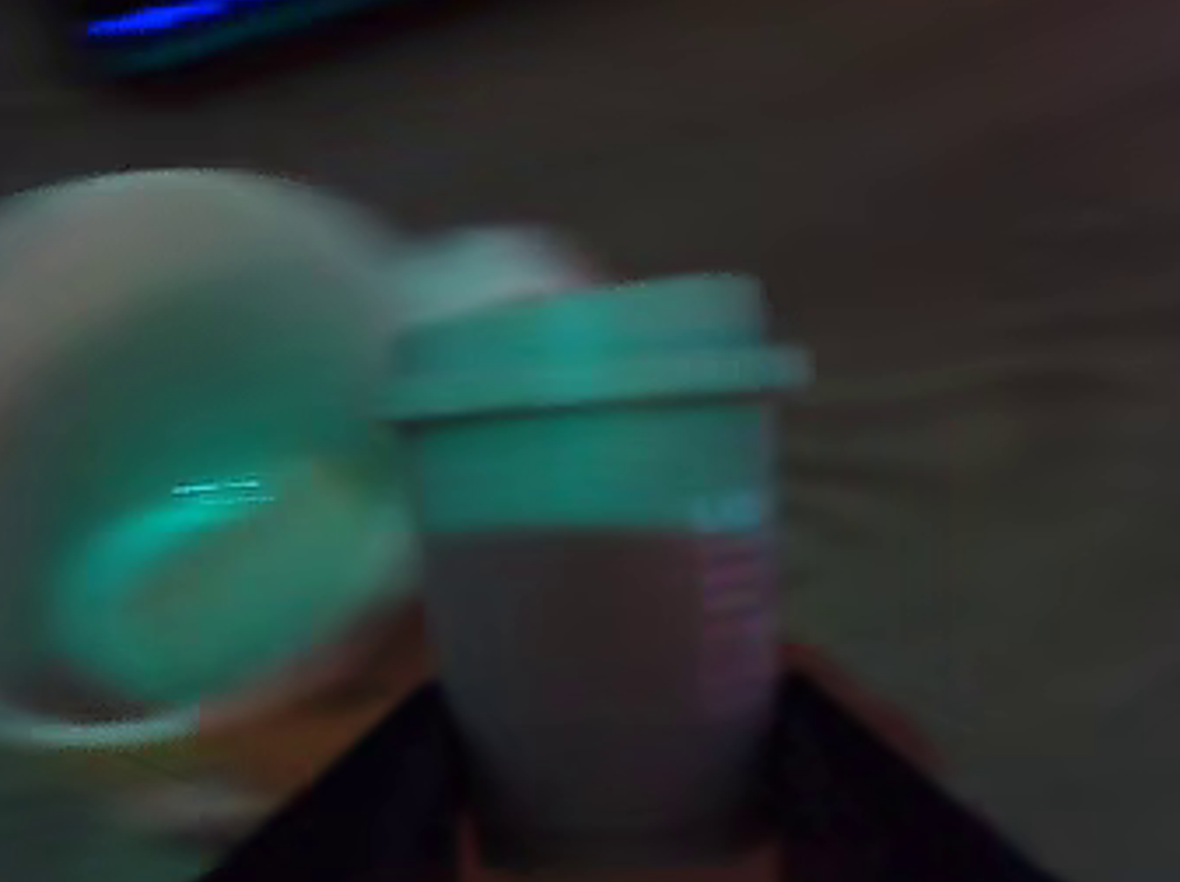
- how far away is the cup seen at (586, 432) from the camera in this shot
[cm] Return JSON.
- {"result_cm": 10}
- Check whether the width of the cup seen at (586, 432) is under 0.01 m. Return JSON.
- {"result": false}
